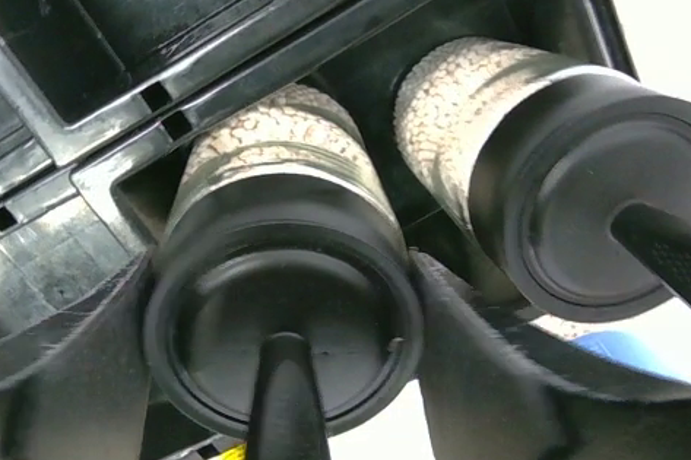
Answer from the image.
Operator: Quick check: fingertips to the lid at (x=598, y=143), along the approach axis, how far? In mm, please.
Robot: About 12mm along the axis.
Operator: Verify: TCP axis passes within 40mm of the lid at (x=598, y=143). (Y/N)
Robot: N
